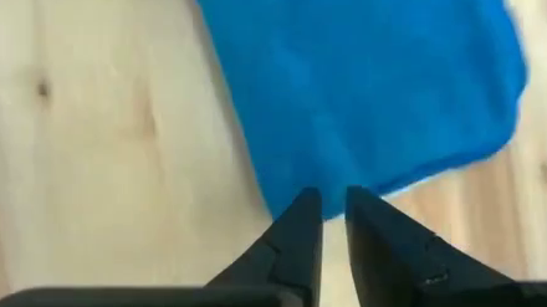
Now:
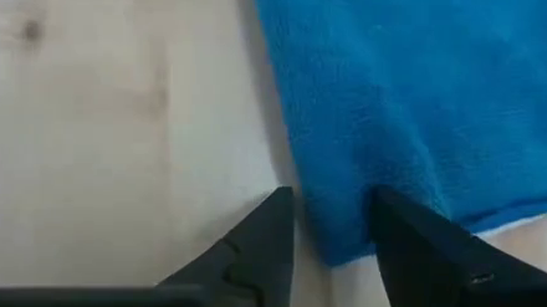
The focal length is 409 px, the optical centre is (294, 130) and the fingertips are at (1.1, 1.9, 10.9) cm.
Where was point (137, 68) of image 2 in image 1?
[129, 105]
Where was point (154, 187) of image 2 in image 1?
[157, 194]
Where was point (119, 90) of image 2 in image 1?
[119, 125]
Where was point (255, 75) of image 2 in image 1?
[215, 89]
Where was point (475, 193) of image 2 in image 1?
[386, 165]
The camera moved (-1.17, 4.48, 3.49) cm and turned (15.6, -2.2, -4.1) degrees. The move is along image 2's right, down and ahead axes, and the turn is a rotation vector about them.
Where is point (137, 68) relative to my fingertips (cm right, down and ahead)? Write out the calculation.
Match in image 1: (129, 105)
Lens distortion: small
Corrected for the turn = (129, 105) rotated by (-15.6, 2.2, 4.1) degrees = (143, 206)
Disparity in y = 206 - 68 = 138 px
Pixels from centre = 206 - 130 = 76 px
Depth = (focal length × move down - pixels from centre × move ahead) / disparity = (409 × 4.48 - 76 × 3.49) / 138 = (1832.32 - 265.24) / 138 = 1567.08 / 138 = 11.4 cm
Right of the camera = (x - centre x) × depth / focal length = (137 - 294) × 11.4 / 409 = -4.4 cm
Down from the camera = (y - centre y) × depth / focal length = (68 - 130) × 11.4 / 409 = -1.7 cm
Offset = (right, down, depth) - fingertips = (-4.4, -1.7, 11.4) - (1.1, 1.9, 10.9) = (-5.5, -3.6, 0.5) cm
Between the fingers? no
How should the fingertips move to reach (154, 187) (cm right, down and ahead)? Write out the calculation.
Match in image 1: (157, 194)
Lens distortion: small
Corrected for the turn = (157, 194) rotated by (-15.6, 2.2, 4.1) degrees = (155, 304)
Disparity in y = 304 - 187 = 117 px
Pixels from centre = 304 - 130 = 174 px
Depth = (focal length × move down - pixels from centre × move ahead) / disparity = (409 × 4.48 - 174 × 3.49) / 117 = (1832.32 - 607.26) / 117 = 1225.06 / 117 = 10.5 cm
Right of the camera = (x - centre x) × depth / focal length = (154 - 294) × 10.5 / 409 = -3.6 cm
Down from the camera = (y - centre y) × depth / focal length = (187 - 130) × 10.5 / 409 = 1.5 cm
Offset = (right, down, depth) - fingertips = (-3.6, 1.5, 10.5) - (1.1, 1.9, 10.9) = (-4.7, -0.4, -0.4) cm
Between the fingers? maybe
